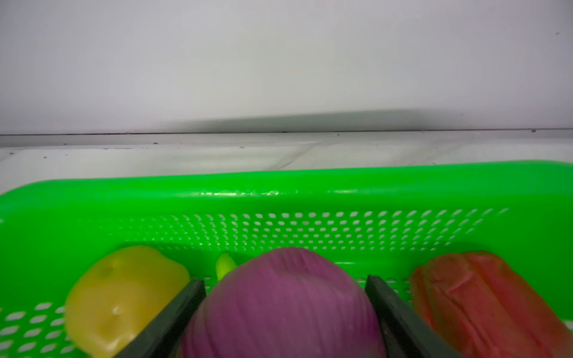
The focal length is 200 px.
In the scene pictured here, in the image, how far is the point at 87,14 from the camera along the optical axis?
135 millimetres

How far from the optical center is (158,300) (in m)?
0.13

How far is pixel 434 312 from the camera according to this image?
0.395 feet

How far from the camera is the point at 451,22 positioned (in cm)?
12.5

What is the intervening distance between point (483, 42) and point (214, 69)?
0.19m

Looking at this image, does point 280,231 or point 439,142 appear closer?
point 280,231

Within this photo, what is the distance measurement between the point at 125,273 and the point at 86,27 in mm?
164

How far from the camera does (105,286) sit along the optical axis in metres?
0.13

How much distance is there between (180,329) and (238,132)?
20.4cm

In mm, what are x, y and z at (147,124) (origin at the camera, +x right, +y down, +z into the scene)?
(-163, -55, 242)

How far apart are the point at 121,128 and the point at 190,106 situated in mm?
118

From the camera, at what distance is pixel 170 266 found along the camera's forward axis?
14.9cm

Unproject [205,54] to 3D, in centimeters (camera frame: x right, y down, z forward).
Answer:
(-5.9, -8.5, 15.4)

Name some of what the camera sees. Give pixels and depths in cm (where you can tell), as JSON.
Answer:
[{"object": "red pepper", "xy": [483, 303], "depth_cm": 10.6}, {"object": "yellow potato", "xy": [124, 294], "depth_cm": 12.7}, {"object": "purple onion", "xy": [285, 309]}]

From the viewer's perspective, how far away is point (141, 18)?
13.4 centimetres

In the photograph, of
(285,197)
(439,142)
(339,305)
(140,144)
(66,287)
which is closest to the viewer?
(339,305)

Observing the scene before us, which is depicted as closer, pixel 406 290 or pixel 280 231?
pixel 280 231

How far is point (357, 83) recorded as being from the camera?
0.17 meters
